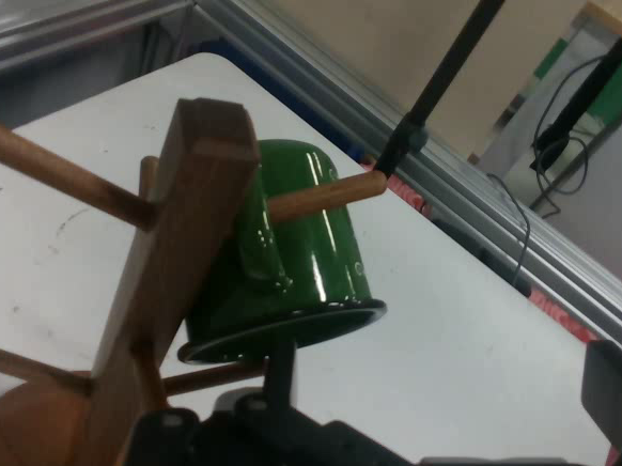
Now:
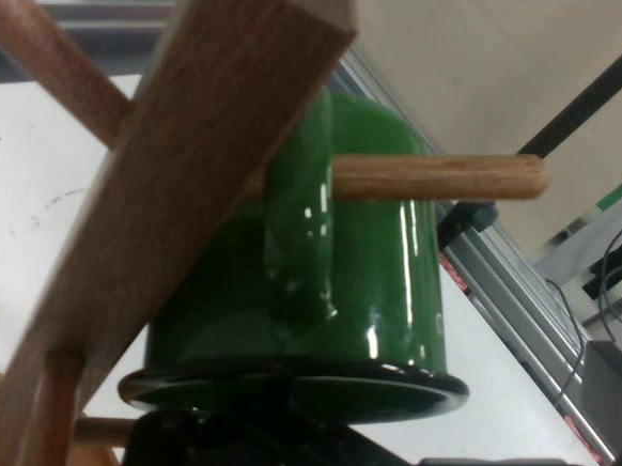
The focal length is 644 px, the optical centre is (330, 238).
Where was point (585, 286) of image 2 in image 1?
[531, 165]
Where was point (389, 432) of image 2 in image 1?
[376, 337]
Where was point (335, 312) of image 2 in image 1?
[291, 281]
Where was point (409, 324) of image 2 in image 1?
[339, 275]
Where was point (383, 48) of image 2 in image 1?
[296, 0]
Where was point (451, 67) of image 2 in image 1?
[361, 5]
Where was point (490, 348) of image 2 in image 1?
[445, 249]
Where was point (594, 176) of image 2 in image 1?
[506, 76]
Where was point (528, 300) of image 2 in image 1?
[475, 197]
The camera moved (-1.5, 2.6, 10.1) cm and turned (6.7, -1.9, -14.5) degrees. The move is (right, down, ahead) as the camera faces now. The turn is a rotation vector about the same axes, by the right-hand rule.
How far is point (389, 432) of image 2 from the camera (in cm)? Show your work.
In image 1: (376, 337)
Lens distortion: small
With the camera's turn undone = (376, 337) rotated by (-6.7, 1.9, 14.5) degrees = (362, 427)
Disparity in x = 362 − 389 = -27 px
Pixels from centre = 362 − 330 = 32 px
Depth = (focal length × move right − pixels from centre × move ahead) / disparity = (644 × (-1.5) − 32 × 10.1) / (-27) = (-966 − 323.2) / (-27) = -1289.2 / (-27) = 47.7 cm
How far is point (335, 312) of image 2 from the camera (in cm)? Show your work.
In image 1: (291, 281)
Lens distortion: small
With the camera's turn undone = (291, 281) rotated by (-6.7, 1.9, 14.5) degrees = (293, 348)
Disparity in x = 293 − 335 = -42 px
Pixels from centre = 293 − 330 = -37 px
Depth = (focal length × move right − pixels from centre × move ahead) / disparity = (644 × (-1.5) − (-37) × 10.1) / (-42) = (-966 − (-373.7)) / (-42) = -592.3 / (-42) = 14.1 cm
